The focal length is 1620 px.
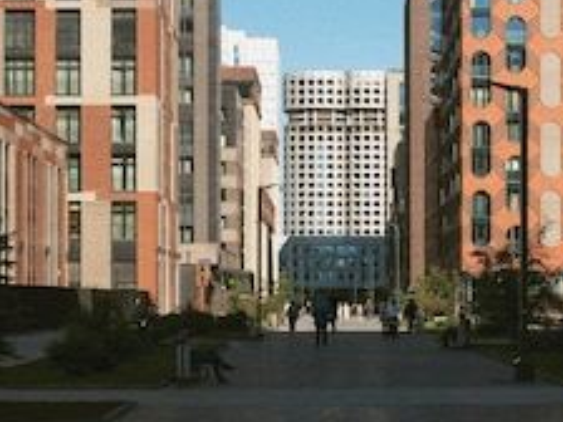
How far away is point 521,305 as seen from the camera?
127 feet

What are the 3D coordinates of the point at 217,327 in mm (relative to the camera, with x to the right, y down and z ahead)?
(-2898, 5278, 73605)

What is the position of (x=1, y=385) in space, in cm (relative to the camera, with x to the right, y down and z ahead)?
(-561, 349, 3264)

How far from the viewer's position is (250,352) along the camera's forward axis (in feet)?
179

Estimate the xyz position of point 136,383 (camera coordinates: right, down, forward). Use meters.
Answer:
(-3.00, 3.56, 33.80)

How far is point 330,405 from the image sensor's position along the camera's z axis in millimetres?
28678

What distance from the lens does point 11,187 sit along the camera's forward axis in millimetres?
75394

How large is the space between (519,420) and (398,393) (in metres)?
6.97

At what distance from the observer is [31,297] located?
75336mm

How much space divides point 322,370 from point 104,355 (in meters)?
7.17

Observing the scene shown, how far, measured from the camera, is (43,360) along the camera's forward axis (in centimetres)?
4376

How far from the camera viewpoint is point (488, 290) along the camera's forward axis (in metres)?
58.1

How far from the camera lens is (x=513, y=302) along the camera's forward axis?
54203 millimetres

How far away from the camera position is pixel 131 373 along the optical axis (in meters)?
37.6
